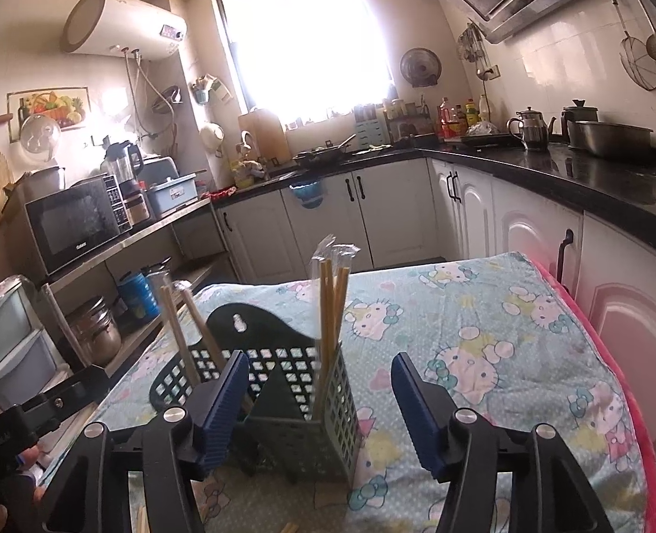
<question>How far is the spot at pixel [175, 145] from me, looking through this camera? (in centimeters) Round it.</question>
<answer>It's roughly 176 centimeters from the lens.</answer>
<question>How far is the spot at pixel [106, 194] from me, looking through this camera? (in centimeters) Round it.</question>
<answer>It's roughly 91 centimeters from the lens.</answer>
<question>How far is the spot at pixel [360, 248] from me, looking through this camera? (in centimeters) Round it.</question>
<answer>It's roughly 170 centimeters from the lens.</answer>
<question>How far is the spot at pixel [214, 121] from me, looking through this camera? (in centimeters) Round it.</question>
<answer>It's roughly 196 centimeters from the lens.</answer>
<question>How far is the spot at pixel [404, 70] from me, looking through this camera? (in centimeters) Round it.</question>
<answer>It's roughly 168 centimeters from the lens.</answer>
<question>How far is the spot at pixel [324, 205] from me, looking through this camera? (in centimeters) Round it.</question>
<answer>It's roughly 161 centimeters from the lens.</answer>
